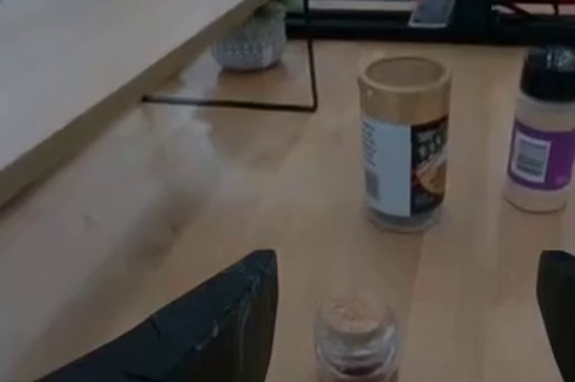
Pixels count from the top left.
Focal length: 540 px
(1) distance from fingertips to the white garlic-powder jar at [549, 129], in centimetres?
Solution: 27.7 cm
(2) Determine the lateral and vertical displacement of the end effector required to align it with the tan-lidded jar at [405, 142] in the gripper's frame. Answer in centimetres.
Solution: 1.6 cm right; 3.6 cm down
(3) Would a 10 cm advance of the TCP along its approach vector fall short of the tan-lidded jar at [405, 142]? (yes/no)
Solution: Yes
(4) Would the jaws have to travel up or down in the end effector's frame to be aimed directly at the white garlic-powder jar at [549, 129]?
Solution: Down
